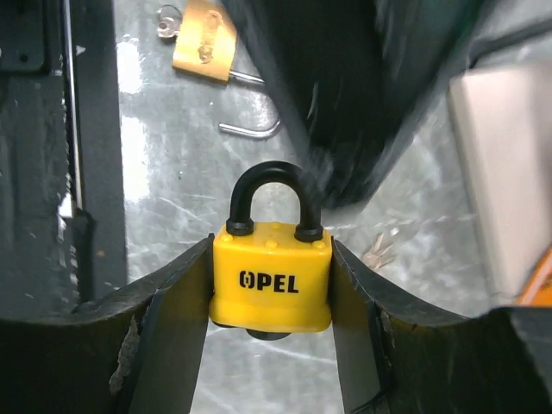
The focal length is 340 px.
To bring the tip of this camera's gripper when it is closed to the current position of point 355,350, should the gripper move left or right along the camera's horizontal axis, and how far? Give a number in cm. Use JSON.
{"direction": "right", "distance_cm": 2.4}

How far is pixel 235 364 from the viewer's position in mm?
308

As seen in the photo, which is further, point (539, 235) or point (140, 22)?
point (539, 235)

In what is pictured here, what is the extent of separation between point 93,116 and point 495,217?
1.286ft

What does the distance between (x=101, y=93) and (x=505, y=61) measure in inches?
16.70

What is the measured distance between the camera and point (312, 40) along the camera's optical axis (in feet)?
0.211

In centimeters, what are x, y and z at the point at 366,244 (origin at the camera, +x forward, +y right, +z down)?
(33.7, 8.4, 3.9)

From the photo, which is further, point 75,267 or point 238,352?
point 238,352

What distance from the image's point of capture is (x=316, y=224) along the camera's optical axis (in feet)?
0.417

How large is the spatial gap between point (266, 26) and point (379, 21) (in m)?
0.021

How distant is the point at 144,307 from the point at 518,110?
0.404 m

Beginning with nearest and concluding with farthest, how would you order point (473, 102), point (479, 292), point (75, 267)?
point (75, 267) → point (473, 102) → point (479, 292)

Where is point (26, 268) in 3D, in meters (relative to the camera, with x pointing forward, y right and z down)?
(0.276, -0.211, 0.052)

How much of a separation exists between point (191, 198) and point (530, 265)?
0.344 meters

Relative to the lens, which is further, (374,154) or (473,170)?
(473,170)

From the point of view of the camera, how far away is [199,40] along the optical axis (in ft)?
0.974

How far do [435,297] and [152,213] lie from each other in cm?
29.2

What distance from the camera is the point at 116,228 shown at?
0.974ft

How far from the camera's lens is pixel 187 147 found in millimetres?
308

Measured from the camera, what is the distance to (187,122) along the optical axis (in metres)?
0.309

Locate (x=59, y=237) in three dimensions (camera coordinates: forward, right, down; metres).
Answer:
(0.284, -0.188, 0.027)

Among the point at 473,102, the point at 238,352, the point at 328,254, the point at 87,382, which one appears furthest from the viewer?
the point at 473,102

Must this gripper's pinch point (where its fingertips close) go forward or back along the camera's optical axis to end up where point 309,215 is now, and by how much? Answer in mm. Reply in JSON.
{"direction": "back", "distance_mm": 24}

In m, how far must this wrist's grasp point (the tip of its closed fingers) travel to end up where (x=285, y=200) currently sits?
0.176

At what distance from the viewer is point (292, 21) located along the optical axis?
6.3 cm

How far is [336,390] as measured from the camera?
0.326 metres

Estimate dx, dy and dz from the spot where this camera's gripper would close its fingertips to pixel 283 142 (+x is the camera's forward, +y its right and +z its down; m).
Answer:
(0.176, 0.006, -0.078)
